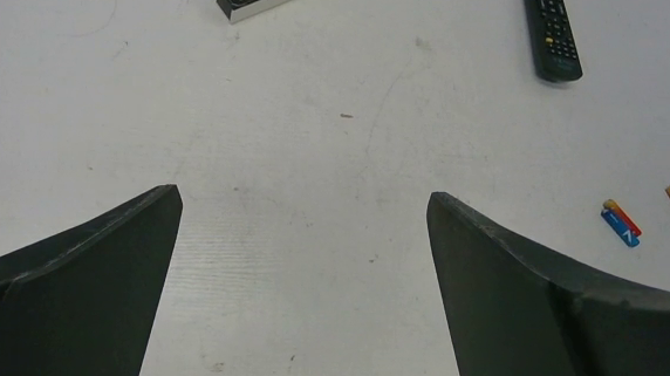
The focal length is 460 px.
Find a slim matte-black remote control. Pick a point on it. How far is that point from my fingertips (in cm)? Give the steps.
Where the fingertips would meet: pixel (301, 200), depth ≈ 14.9 cm
Slim matte-black remote control: pixel (552, 41), depth ≈ 50.8 cm
Forward = object depth - fingertip depth = 50.8 - 14.9 = 35.9 cm
Right of the fingertips ≈ 26.6 cm
Down from the fingertips ≈ -13.4 cm
Distance = √(forward² + right² + down²) = √(35.9² + 26.6² + (-13.4)²) = 46.6 cm
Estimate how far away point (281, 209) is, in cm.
37.6
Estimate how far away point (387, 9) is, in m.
0.489
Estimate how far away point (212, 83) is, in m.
0.401
